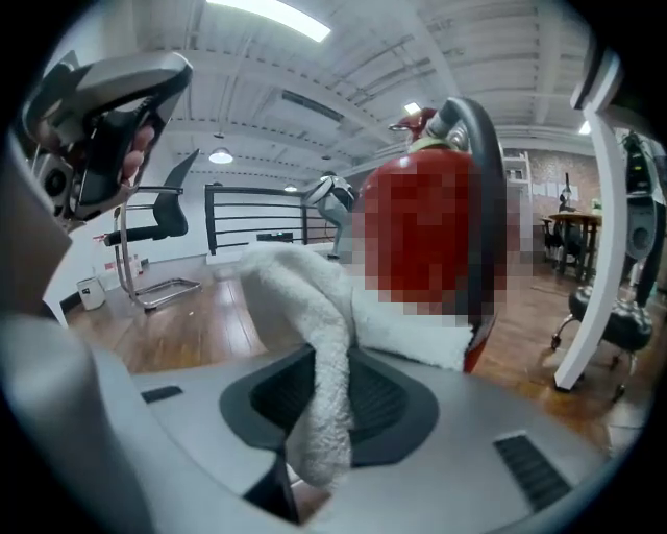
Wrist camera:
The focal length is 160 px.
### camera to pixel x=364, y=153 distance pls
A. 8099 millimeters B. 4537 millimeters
B

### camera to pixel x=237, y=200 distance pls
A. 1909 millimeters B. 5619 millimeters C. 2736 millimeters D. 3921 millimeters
A

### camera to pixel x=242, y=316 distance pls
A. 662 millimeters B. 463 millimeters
A

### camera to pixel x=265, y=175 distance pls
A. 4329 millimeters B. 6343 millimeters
B

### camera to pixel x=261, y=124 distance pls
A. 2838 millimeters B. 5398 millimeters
A

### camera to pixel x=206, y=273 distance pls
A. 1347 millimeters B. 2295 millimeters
A

